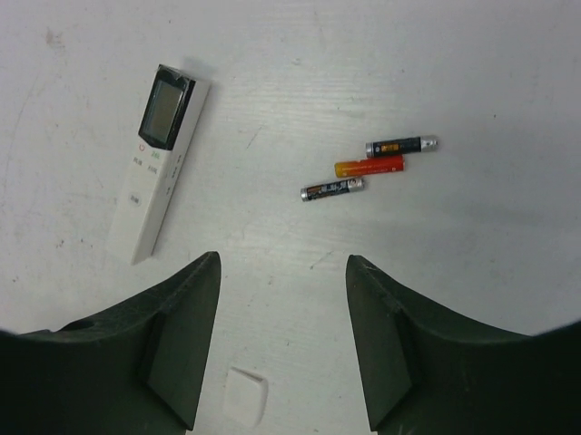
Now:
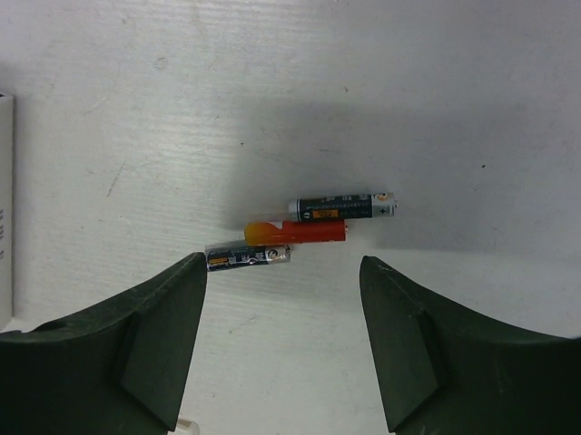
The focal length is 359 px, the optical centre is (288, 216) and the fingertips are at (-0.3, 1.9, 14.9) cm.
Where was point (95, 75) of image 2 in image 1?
[259, 70]
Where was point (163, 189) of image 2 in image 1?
[284, 141]
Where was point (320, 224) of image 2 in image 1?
[386, 158]
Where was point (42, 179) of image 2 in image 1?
[209, 138]
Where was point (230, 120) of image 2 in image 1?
[332, 94]
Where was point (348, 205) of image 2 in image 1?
[404, 141]
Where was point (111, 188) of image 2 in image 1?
[250, 142]
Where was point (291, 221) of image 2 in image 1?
[366, 158]
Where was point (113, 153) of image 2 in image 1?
[257, 118]
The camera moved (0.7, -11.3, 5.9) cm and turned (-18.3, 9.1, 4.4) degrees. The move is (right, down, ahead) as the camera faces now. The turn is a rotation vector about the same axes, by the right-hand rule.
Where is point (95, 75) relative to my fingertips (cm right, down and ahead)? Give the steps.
Same point in image 1: (259, 70)
Lens distortion: small
With the camera's turn undone = (259, 70) rotated by (18.3, -9.1, -4.4) degrees = (167, -92)
Disparity in y = -92 - 75 = -167 px
Pixels from centre = -92 - 216 = -308 px
Depth = (focal length * move down - pixels from centre * move ahead) / disparity = (359 * (-11.3) - (-308) * 5.9) / (-167) = (-4056.7 - (-1817.2)) / (-167) = -2239.5 / (-167) = 13.4 cm
Right of the camera = (x - centre x) * depth / focal length = (95 - 288) * 13.4 / 359 = -7.2 cm
Down from the camera = (y - centre y) * depth / focal length = (75 - 216) * 13.4 / 359 = -5.3 cm
Offset = (right, down, depth) - fingertips = (-7.2, -5.3, 13.4) - (-0.3, 1.9, 14.9) = (-6.9, -7.2, -1.5) cm
If I closed now, would that point be between the fingertips? no
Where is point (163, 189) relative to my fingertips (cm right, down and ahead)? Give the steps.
Same point in image 1: (284, 141)
Lens distortion: small
With the camera's turn undone = (284, 141) rotated by (18.3, -9.1, -4.4) degrees = (210, 8)
Disparity in y = 8 - 189 = -181 px
Pixels from centre = 8 - 216 = -208 px
Depth = (focal length * move down - pixels from centre * move ahead) / disparity = (359 * (-11.3) - (-208) * 5.9) / (-181) = (-4056.7 - (-1227.2)) / (-181) = -2829.5 / (-181) = 15.6 cm
Right of the camera = (x - centre x) * depth / focal length = (163 - 288) * 15.6 / 359 = -5.4 cm
Down from the camera = (y - centre y) * depth / focal length = (189 - 216) * 15.6 / 359 = -1.2 cm
Offset = (right, down, depth) - fingertips = (-5.4, -1.2, 15.6) - (-0.3, 1.9, 14.9) = (-5.1, -3.1, 0.7) cm
If I closed now, would that point be between the fingertips? no
